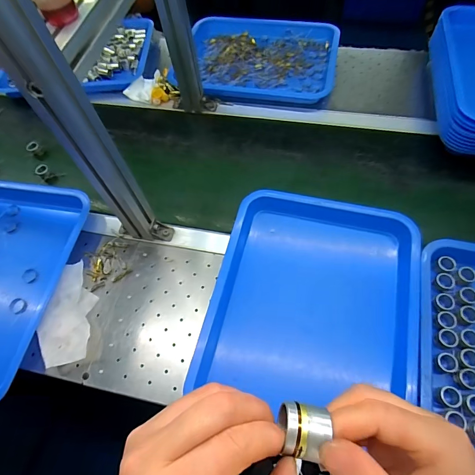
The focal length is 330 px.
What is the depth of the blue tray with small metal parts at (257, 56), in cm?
81.8
